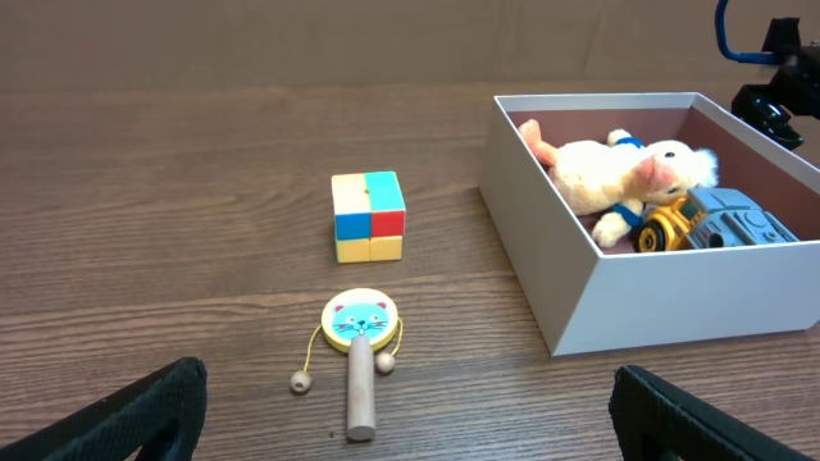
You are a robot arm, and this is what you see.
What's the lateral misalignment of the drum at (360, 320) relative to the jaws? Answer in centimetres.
That's 3.2 cm left.
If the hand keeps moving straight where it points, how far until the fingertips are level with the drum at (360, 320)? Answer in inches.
About 5.7 in along the axis.
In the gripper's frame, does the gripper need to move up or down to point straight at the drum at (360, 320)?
You'd move down.
